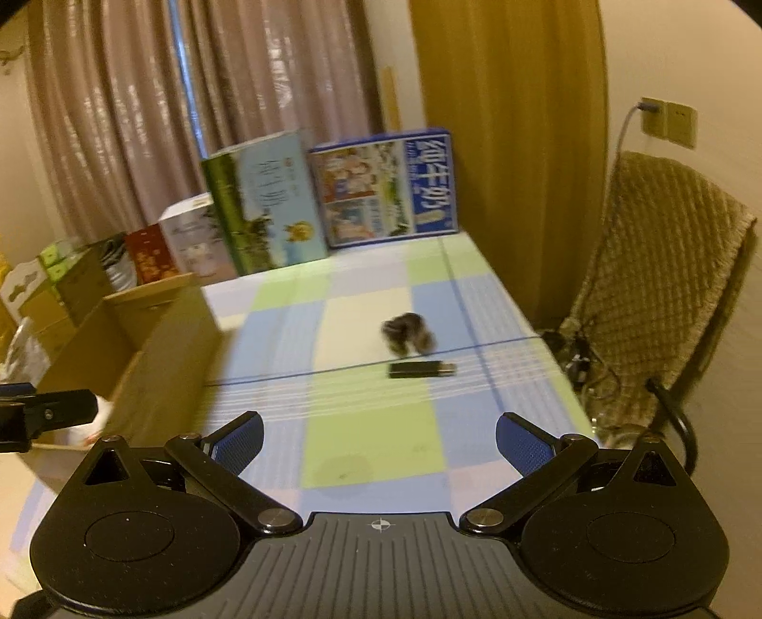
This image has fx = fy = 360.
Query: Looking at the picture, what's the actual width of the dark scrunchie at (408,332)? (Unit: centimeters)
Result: about 5.7 centimeters
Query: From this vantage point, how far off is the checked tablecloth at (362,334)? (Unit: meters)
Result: about 0.526 meters
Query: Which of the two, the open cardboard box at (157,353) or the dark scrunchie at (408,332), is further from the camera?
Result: the dark scrunchie
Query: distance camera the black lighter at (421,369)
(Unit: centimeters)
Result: about 44.3 centimeters
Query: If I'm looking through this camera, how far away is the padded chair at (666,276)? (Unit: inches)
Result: about 22.2 inches
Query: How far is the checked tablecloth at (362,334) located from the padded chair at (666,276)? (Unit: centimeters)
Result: about 64.3 centimeters
